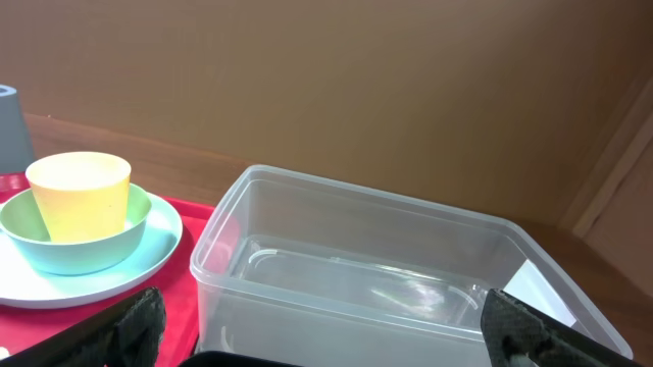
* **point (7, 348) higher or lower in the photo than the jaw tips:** Lower.
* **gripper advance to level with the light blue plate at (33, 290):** 136 mm.
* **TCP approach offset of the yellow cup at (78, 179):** 191 mm.
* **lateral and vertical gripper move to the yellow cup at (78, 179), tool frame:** Left: 218 mm, then down: 47 mm.
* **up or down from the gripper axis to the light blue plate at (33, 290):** Down.
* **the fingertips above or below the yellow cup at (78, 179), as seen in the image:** Below.
